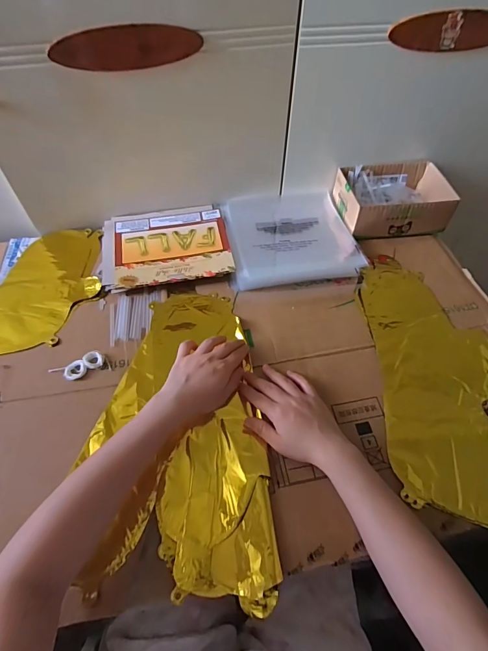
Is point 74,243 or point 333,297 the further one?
point 74,243

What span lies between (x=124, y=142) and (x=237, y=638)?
789 millimetres

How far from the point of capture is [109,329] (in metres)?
0.56

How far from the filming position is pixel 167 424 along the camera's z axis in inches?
16.21

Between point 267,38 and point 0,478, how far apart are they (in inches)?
29.83

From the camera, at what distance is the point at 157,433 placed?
15.89 inches

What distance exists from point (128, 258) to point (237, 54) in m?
0.39

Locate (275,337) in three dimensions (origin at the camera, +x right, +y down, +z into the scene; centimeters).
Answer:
(4.7, 1.8, 55.5)

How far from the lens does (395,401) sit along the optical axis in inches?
19.73

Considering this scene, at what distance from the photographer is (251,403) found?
19.36 inches

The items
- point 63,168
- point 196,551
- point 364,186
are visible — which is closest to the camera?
point 196,551

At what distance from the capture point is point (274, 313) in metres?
0.58

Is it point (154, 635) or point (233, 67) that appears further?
point (233, 67)

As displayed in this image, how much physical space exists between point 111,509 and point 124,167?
0.56m

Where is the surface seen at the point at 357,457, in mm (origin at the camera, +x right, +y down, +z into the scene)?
(128, 149, 418)

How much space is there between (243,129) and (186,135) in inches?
4.21

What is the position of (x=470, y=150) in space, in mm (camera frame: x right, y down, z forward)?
(437, -337, 714)

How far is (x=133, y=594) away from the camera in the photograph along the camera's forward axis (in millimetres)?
393

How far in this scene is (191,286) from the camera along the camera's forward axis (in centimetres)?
60.5

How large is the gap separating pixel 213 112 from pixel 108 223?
0.28 metres

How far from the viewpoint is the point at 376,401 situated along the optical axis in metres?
0.50

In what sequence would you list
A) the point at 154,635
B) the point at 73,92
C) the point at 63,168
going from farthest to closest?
1. the point at 63,168
2. the point at 73,92
3. the point at 154,635

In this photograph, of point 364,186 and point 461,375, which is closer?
point 461,375
